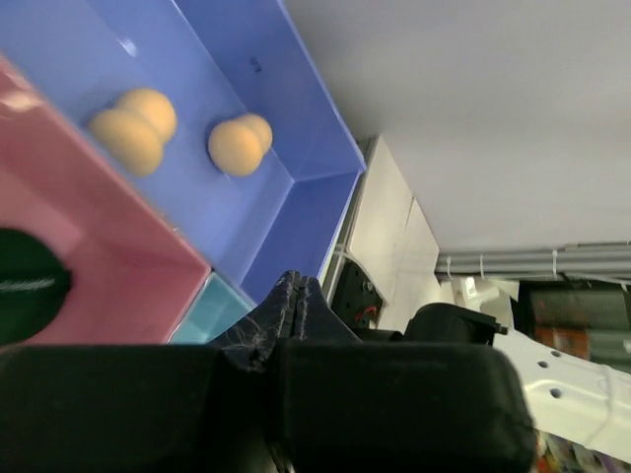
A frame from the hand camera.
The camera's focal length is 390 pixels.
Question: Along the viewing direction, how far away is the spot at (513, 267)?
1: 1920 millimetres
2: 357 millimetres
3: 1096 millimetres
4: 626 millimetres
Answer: 4

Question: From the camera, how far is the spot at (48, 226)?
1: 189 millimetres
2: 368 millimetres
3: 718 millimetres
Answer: 1

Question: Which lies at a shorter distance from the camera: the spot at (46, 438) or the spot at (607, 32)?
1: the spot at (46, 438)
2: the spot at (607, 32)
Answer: 1

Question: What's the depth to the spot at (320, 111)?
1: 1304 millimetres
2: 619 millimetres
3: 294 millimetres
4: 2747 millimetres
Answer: 3

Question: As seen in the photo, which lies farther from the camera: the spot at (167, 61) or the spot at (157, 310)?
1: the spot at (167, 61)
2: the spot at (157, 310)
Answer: 1

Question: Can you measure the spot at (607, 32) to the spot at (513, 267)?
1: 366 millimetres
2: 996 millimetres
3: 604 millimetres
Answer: 1

